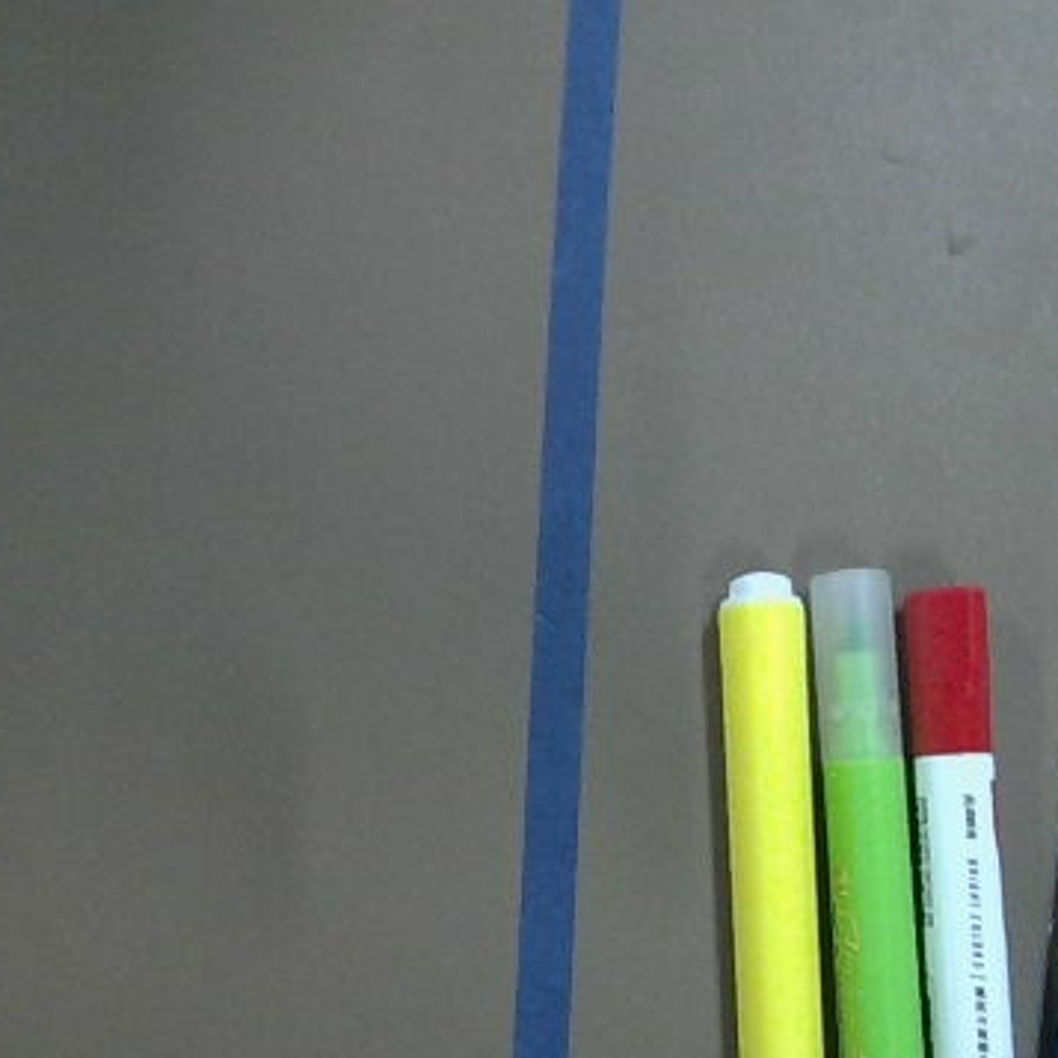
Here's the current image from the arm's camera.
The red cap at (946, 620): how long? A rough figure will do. Approx. 3 centimetres
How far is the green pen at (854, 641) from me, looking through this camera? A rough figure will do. Approx. 26 centimetres
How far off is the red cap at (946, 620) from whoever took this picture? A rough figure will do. Approx. 26 centimetres
